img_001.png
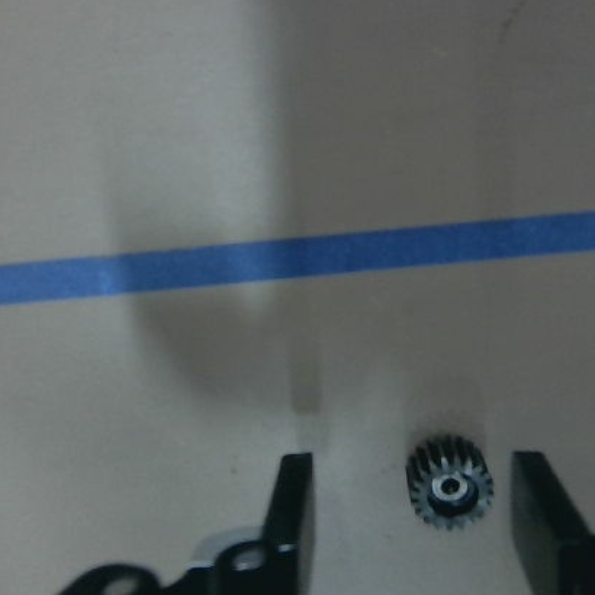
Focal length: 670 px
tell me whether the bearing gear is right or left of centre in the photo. right
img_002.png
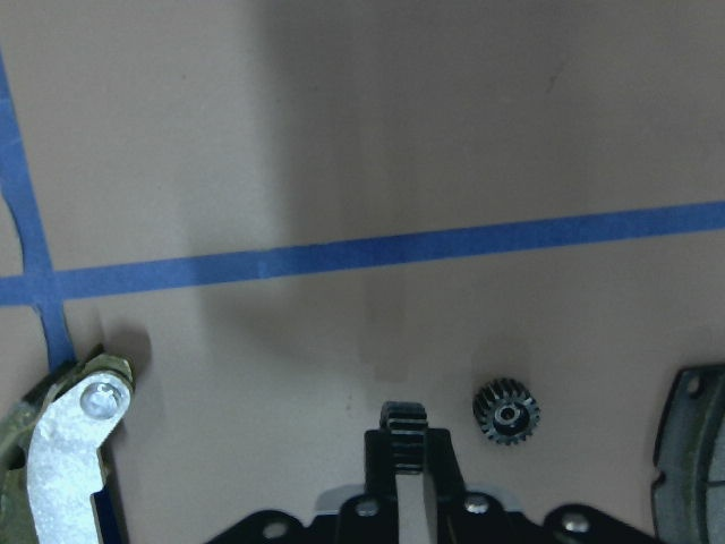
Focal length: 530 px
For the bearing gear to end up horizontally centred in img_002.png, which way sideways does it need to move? left
